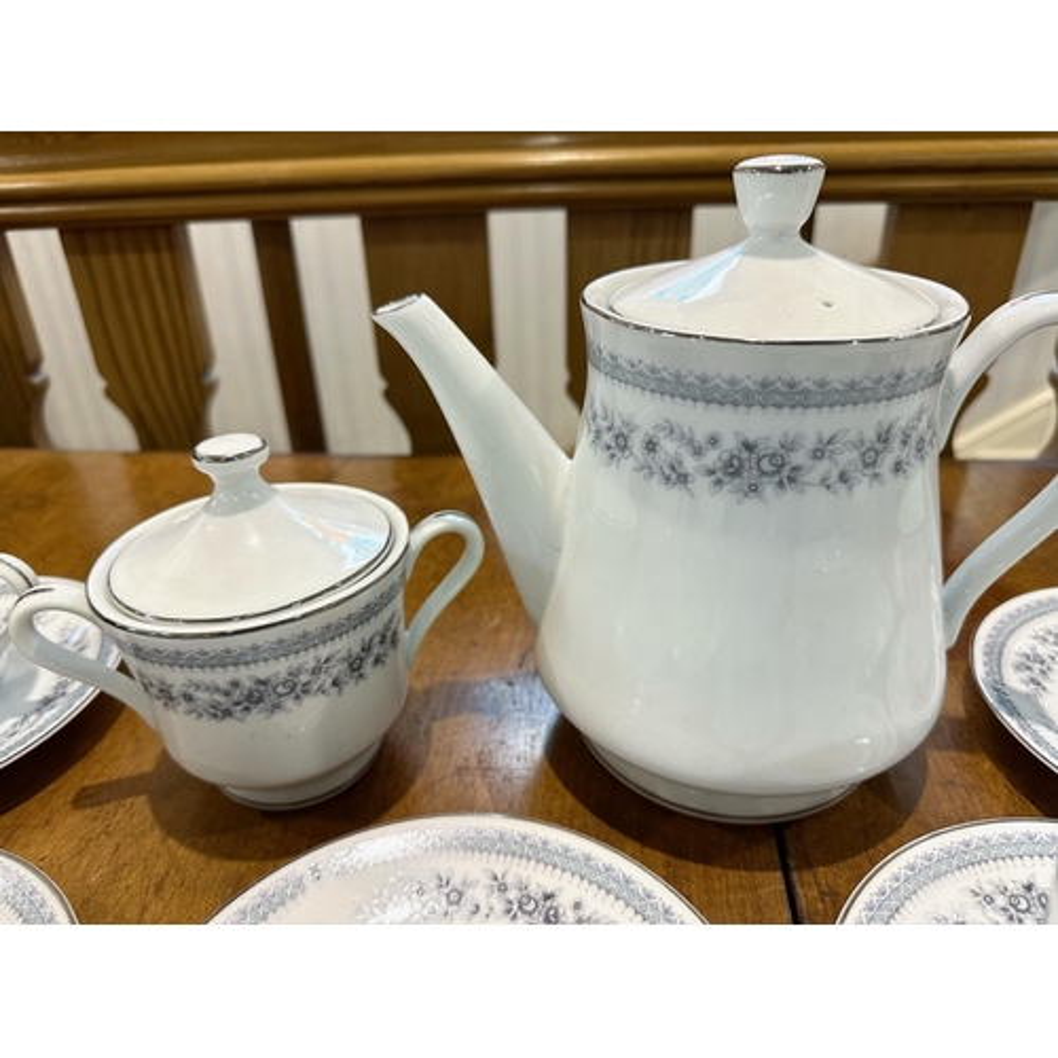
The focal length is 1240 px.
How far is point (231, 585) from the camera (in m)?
0.382
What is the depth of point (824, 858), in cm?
39.6
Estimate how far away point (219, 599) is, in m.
0.378
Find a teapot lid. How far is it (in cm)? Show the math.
Location: (773, 274)
Edges: (625, 286), (934, 307)
Apparent span = sqrt((934 - 625)**2 + (307 - 286)**2) = 310 px
Real span ~ 9.0 cm
Distance from the camera = focal length * real span / apparent span = 1240 * 9.0 / 310 = 36.0 cm
